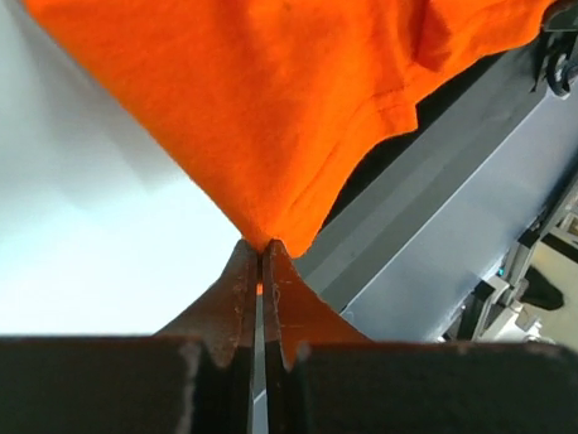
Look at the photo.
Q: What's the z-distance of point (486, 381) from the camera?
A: 0.033 m.
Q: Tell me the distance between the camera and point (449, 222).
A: 0.483 m.
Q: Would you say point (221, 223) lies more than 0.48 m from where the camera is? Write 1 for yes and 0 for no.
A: 0
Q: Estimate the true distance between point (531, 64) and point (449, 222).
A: 0.161 m.
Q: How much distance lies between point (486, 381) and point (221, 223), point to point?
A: 0.205 m.
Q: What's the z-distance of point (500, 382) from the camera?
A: 0.034 m.
